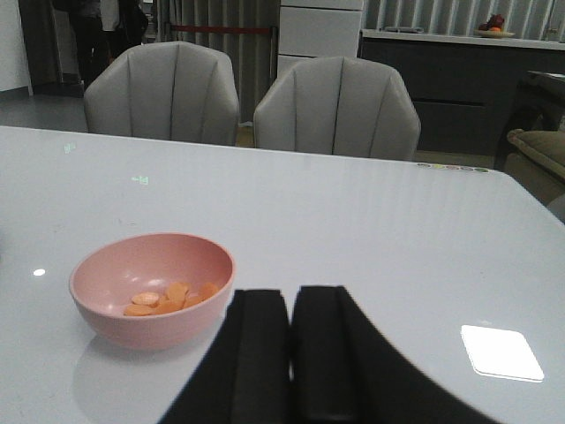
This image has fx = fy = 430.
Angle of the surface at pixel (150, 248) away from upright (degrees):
36 degrees
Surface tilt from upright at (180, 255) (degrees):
25 degrees
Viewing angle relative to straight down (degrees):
65 degrees
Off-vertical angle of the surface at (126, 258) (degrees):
32 degrees
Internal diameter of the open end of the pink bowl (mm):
124 millimetres
